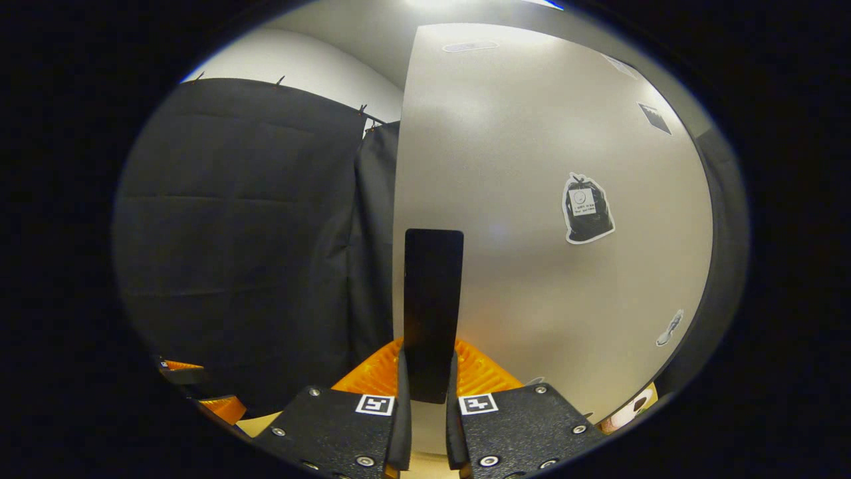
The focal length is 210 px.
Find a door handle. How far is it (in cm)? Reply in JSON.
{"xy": [433, 313], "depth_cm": 11.0}
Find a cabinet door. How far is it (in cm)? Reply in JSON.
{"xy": [532, 199], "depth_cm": 12.9}
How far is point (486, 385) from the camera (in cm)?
7.2
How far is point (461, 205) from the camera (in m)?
0.146
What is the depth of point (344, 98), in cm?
112.6
